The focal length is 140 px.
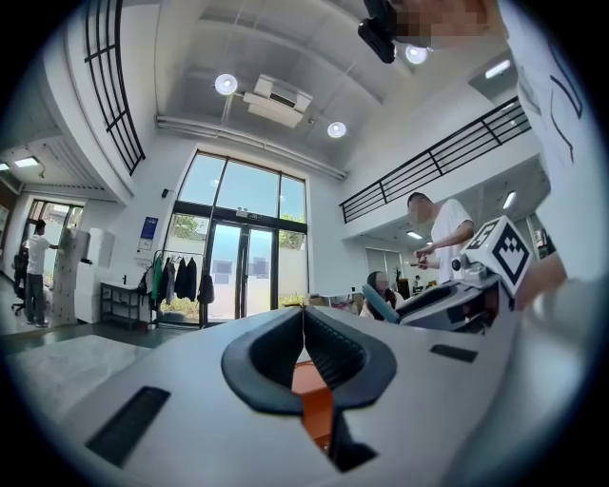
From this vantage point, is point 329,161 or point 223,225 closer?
point 223,225

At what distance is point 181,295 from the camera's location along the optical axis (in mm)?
2018

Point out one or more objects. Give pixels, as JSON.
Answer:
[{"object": "box", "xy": [315, 404]}]

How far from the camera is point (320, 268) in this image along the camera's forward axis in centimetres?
379.9

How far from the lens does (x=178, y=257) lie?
7.398ft

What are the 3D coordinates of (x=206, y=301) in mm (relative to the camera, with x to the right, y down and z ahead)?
(-1837, 1157, 2301)

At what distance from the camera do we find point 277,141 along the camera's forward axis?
4008 mm

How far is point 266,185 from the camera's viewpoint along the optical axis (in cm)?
399.3

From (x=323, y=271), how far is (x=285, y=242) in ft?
4.206

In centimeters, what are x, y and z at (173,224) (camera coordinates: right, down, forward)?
(-286.3, -35.9, 253.7)

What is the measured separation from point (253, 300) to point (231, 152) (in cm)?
395.0

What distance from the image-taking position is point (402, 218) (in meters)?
3.036

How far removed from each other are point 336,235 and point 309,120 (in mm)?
3696

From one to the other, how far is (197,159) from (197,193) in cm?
114.6

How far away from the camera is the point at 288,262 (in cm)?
366.4

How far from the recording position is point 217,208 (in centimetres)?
309.7

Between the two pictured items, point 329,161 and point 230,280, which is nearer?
point 230,280
